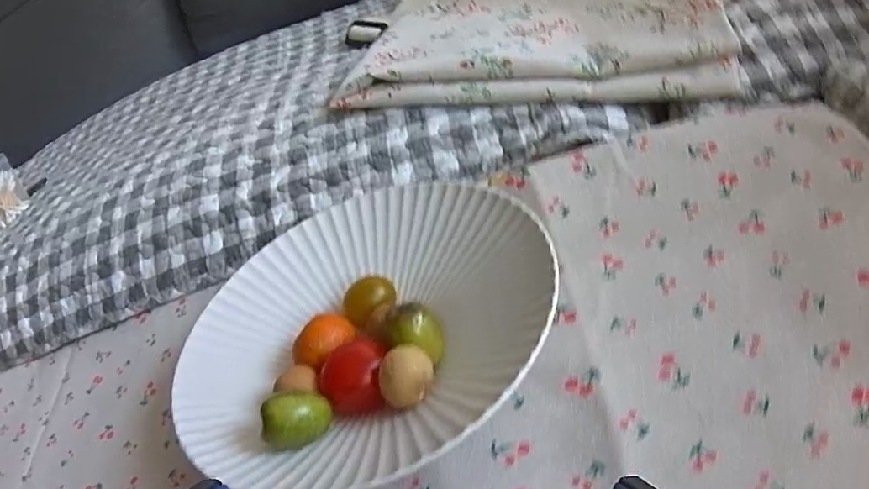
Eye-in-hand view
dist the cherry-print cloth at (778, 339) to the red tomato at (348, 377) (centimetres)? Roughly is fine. 20 centimetres
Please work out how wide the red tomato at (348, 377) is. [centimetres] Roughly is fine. 3 centimetres
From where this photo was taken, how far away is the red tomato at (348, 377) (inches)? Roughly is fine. 12 inches
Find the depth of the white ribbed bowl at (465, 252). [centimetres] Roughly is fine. 34 centimetres
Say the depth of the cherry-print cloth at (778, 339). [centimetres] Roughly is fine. 26 centimetres
